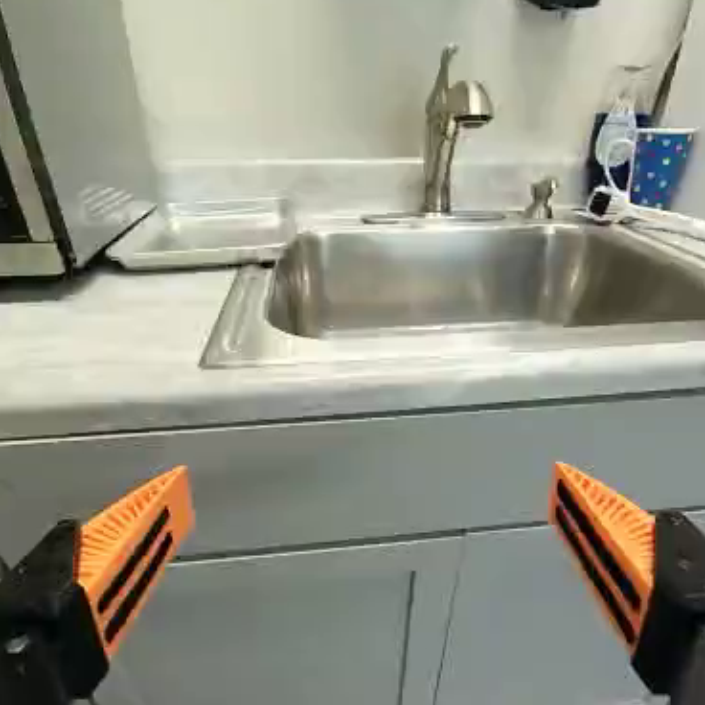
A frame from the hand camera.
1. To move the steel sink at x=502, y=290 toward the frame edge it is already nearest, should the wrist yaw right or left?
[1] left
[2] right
1
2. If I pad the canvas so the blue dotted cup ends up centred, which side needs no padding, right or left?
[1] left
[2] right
1
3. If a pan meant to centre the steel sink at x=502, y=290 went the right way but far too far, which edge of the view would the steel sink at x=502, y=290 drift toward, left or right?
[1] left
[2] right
1
